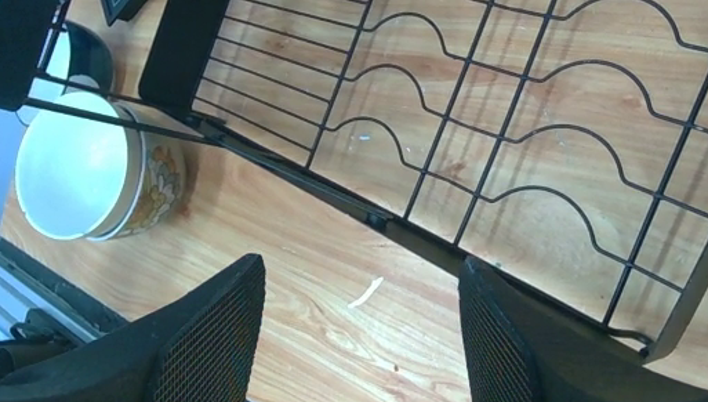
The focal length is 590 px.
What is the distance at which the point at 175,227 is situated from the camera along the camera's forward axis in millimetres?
533

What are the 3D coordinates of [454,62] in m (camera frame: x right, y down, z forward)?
(0.065, -0.088, 0.376)

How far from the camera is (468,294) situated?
12.7 centimetres

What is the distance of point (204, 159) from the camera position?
20.39 inches

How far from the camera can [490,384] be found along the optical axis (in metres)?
0.10

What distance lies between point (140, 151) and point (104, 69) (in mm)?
184

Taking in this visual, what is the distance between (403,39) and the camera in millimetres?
402

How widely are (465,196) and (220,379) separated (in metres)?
0.27

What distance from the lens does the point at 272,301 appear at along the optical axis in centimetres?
45.1

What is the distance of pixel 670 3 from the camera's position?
300mm

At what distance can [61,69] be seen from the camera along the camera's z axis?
0.57 m

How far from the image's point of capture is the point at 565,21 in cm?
33.4

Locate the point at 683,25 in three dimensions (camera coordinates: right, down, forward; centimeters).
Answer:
(17.0, -9.0, 29.5)

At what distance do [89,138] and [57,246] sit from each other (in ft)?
0.62

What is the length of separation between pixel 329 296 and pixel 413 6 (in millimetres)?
208

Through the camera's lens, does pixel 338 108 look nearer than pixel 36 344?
Yes

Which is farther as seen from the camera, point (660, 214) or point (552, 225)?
point (552, 225)

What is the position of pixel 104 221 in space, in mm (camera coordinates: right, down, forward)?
(-189, 15, 459)

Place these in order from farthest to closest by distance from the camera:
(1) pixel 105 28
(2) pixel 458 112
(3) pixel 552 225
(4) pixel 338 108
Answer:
(1) pixel 105 28 > (4) pixel 338 108 > (2) pixel 458 112 > (3) pixel 552 225

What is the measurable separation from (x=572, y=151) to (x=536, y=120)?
29 millimetres

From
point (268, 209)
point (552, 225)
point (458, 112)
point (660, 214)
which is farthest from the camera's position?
point (268, 209)

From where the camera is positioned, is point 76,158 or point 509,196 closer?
point 509,196

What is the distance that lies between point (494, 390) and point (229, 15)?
478 millimetres
